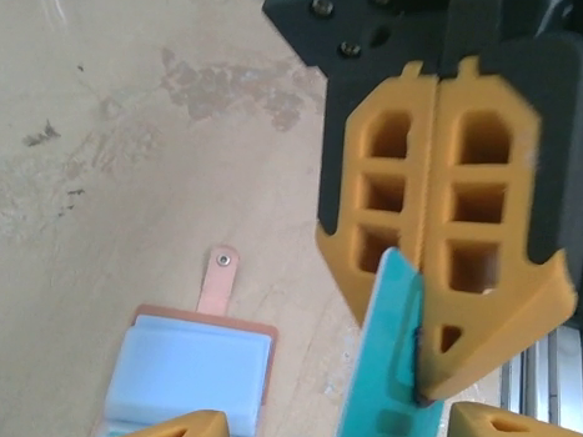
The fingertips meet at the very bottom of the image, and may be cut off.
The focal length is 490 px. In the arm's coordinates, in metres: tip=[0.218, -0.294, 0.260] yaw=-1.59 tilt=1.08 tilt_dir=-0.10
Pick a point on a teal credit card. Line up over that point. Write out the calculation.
Teal credit card: pixel (385, 420)
Where the gripper would land: (333, 425)
Error right in the picture ≈ 0.008 m
Error up in the picture ≈ -0.001 m
Picture right, in the arm's axes = (cos(yaw), sin(yaw)) = (cos(-1.59), sin(-1.59)) = (-0.019, -1.000)
Picture up, in the arm's axes = (-sin(yaw), cos(yaw)) = (1.000, -0.019)
Move = error right × picture right + error up × picture up = 0.008 × (-0.019, -1.000) + (-0.001) × (1.000, -0.019) = (-0.001, -0.008) m
New position = tip + move = (0.218, -0.294) + (-0.001, -0.008) = (0.217, -0.302) m
Length of the move = √((-0.001)² + (-0.008)²) = 0.008 m
Lined up before moving (within 0.02 m)? 0.008 < 0.02, so yes
